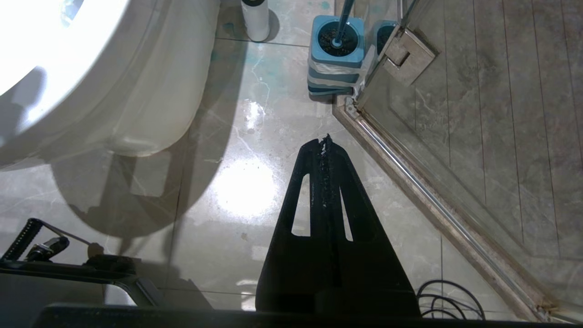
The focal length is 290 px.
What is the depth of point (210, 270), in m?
0.594
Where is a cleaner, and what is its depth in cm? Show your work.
Location: (255, 18)
Edges: (244, 21), (269, 19)
Size in pixels = sqrt((269 - 244)^2 + (21 - 19)^2) = 25 px
Real size ≈ 5.7 cm
Distance from the camera = focal length * real size / size in pixels = 290 * 5.7 / 25 = 66.1 cm
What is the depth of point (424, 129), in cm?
50.1
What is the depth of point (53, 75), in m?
0.247
